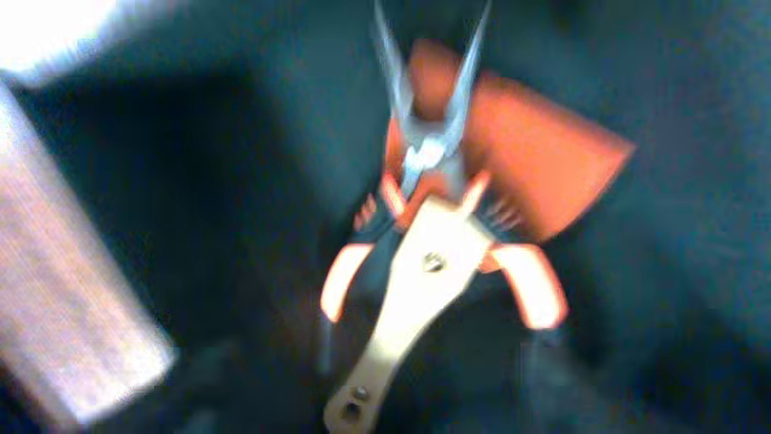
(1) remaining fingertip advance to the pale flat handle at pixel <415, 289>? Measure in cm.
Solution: I'd say 7.3 centimeters.
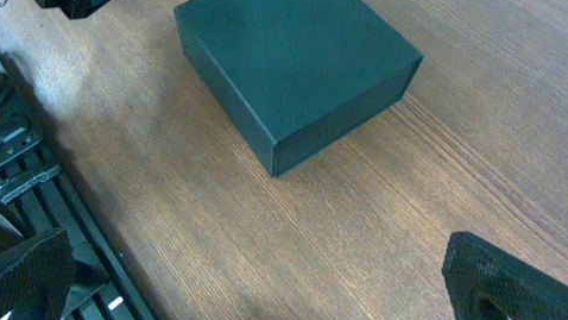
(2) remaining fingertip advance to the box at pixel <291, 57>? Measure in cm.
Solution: I'd say 30.4 centimeters.
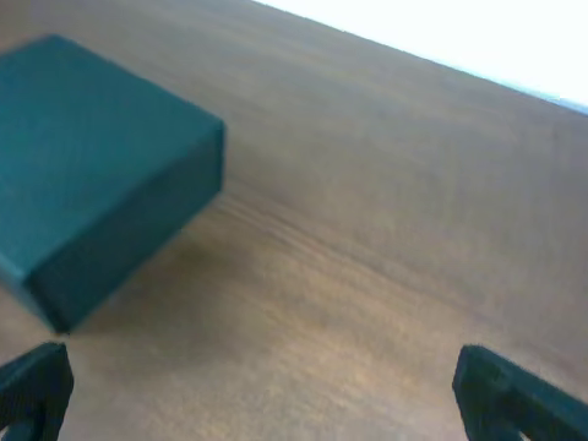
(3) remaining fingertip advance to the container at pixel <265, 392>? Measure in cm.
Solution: I'd say 12.3 centimeters.
